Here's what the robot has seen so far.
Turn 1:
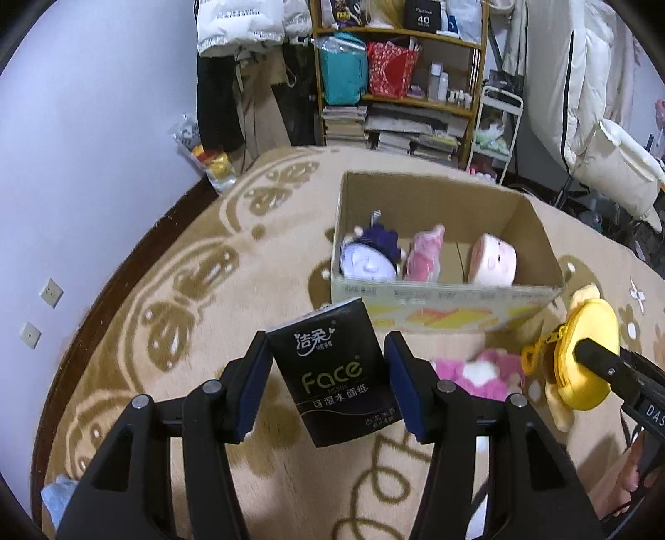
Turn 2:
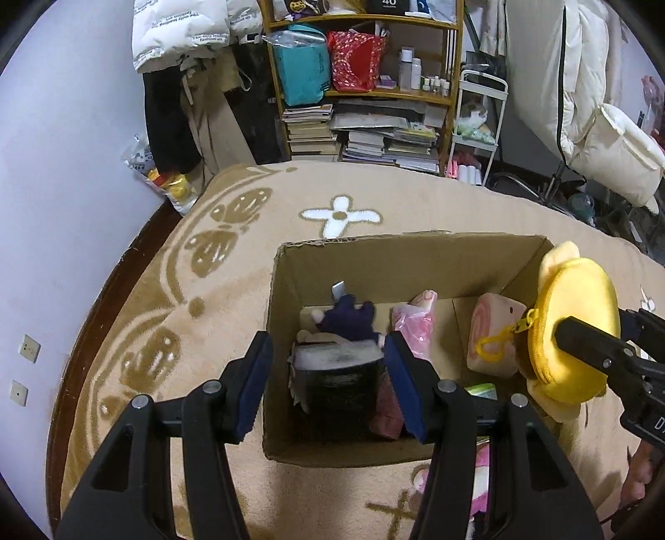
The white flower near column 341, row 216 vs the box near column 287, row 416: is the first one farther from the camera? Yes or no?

yes

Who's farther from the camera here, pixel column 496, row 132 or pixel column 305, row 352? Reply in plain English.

Of pixel column 496, row 132 and pixel column 305, row 352, the one farther from the camera is pixel column 496, row 132.

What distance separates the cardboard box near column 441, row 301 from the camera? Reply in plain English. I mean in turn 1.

The cardboard box near column 441, row 301 lies at roughly 209 millimeters from the camera.

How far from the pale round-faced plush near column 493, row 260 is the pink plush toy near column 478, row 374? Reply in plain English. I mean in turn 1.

As the crow flies, the pink plush toy near column 478, row 374 to the pale round-faced plush near column 493, row 260 is 135 millimeters.

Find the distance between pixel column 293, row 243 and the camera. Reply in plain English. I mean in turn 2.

From the lens, pixel column 293, row 243 is about 180 millimeters away.

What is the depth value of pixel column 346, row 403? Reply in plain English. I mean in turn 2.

Pixel column 346, row 403 appears at a camera distance of 167 millimeters.

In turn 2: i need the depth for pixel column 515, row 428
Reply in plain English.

Looking through the camera, pixel column 515, row 428 is about 49 millimeters away.

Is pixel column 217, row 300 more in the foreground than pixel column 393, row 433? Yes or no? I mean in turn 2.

no

